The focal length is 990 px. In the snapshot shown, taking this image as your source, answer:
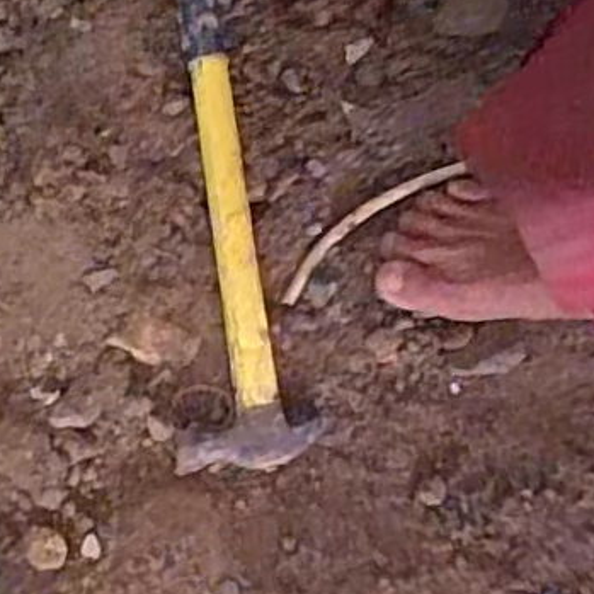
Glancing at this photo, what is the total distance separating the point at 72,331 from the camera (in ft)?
2.007

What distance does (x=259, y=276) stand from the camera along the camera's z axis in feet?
2.030

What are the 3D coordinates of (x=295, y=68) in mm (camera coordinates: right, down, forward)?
(-1, -161, 690)

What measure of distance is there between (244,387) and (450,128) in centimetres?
23.2

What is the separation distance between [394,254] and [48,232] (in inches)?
8.75

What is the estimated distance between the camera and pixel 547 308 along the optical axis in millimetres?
644

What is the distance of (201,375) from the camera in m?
0.621

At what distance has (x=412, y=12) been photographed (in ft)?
2.306

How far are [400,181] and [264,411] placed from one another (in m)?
0.185

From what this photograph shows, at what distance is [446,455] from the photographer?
62.9 cm

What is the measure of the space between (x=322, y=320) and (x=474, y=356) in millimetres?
100

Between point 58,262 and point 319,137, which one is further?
point 319,137

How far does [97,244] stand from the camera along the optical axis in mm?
617

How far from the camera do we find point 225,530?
60.4 centimetres

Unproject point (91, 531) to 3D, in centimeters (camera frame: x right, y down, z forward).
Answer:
(-12.4, 14.2, 59.6)

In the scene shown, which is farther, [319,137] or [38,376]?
[319,137]

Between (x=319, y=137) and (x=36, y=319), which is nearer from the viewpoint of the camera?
(x=36, y=319)

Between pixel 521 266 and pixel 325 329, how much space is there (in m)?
0.131

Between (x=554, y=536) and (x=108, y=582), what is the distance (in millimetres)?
269

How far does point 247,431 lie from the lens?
0.596 metres

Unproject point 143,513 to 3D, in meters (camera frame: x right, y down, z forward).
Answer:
(-0.094, 0.132, 0.603)
